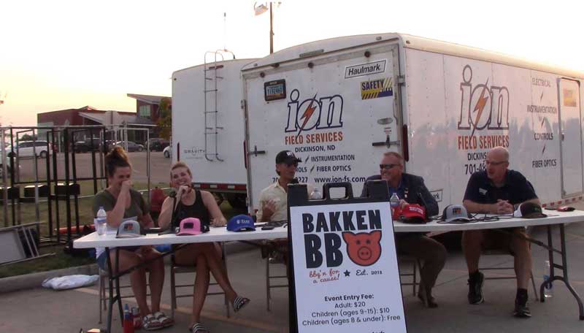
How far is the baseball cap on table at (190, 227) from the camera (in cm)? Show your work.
Edges: (176, 232), (202, 232)
Physical span ≈ 18.5 cm
Apparent span = 202 - 176 = 26 px
Focal length ≈ 570 px
Depth = focal length × physical span / apparent span = 570 × 18.5 / 26 = 405.6 cm
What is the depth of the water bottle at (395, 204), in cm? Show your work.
Edges: (394, 192), (396, 219)
Physical span ≈ 21.9 cm
Apparent span = √((396 - 394)² + (219 - 192)²) = 27 px
Depth = focal length × physical span / apparent span = 570 × 21.9 / 27 = 462.3 cm
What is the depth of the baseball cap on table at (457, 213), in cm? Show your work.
Edges: (440, 219), (471, 217)
Physical span ≈ 23.7 cm
Apparent span = √((471 - 440)² + (219 - 217)²) = 31 px
Depth = focal length × physical span / apparent span = 570 × 23.7 / 31 = 435.8 cm
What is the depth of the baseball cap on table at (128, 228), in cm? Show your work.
Edges: (117, 229), (140, 229)
Physical span ≈ 16.8 cm
Apparent span = 140 - 117 = 23 px
Depth = focal length × physical span / apparent span = 570 × 16.8 / 23 = 416.3 cm
